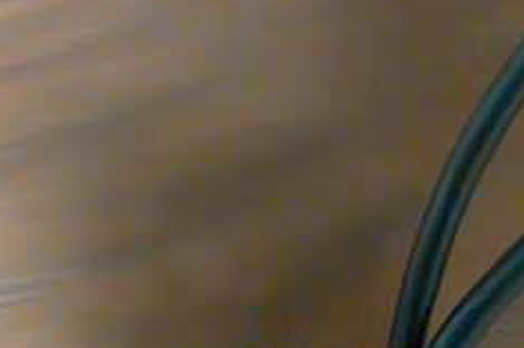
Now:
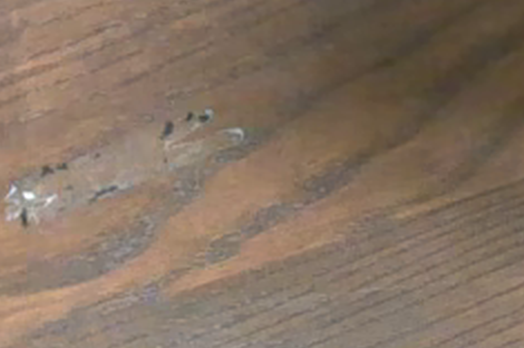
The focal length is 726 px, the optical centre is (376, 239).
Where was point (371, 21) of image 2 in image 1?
[64, 153]
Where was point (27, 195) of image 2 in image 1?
out of view
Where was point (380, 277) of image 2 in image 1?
out of view
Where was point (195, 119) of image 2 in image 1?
out of view
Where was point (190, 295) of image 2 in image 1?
out of view
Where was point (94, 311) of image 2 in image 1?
out of view
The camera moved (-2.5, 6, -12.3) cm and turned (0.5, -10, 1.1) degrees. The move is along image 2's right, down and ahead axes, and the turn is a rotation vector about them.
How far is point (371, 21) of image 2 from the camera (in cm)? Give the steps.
Match in image 1: (64, 153)
Lens distortion: small
Corrected for the turn = (64, 153) rotated by (-0.5, 10, -1.1) degrees = (204, 169)
Shift in x = 204 − 371 = -167 px
Pixels from centre = 204 − 376 = -172 px
Depth = (focal length × move right − pixels from centre × move ahead) ÷ shift = (726 × (-2.5) − (-172) × (-12.3)) ÷ (-167) = (-1815 − 2115.6) ÷ (-167) = -3930.6 ÷ (-167) = 23.5 cm
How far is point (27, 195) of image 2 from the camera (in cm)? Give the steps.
Match in image 1: out of view, so can't triangulate
Estimated depth ≈ 23.6 cm
